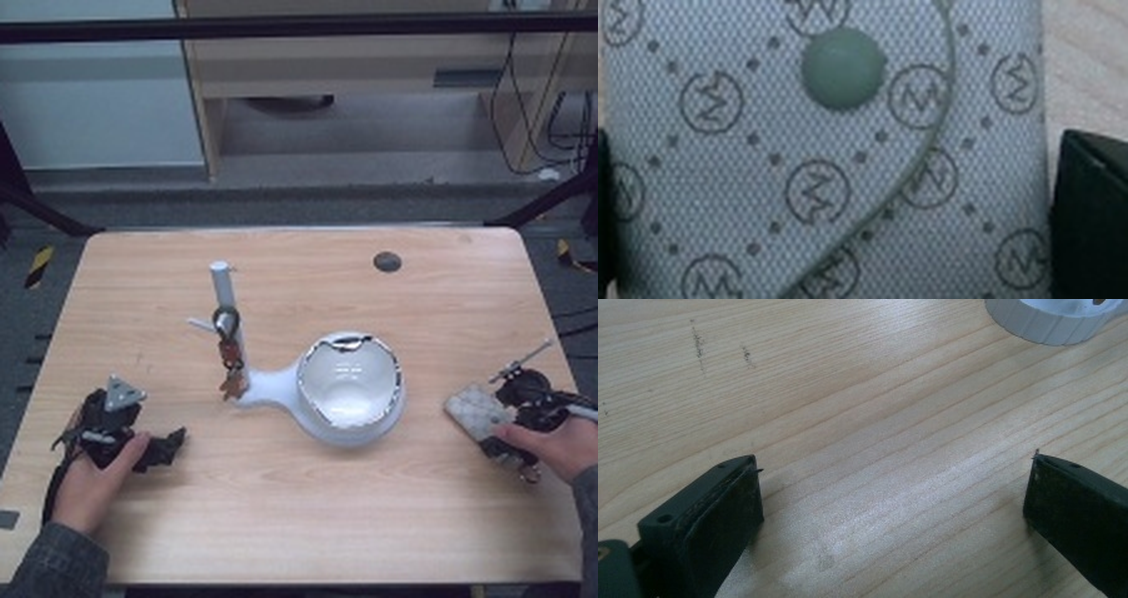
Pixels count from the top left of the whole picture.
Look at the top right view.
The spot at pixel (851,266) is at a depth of 0.09 m.
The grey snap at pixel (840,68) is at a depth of 0.08 m.
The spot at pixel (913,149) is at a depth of 0.09 m.
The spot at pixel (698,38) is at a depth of 0.07 m.
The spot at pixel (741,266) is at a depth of 0.09 m.
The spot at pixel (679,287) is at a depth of 0.09 m.
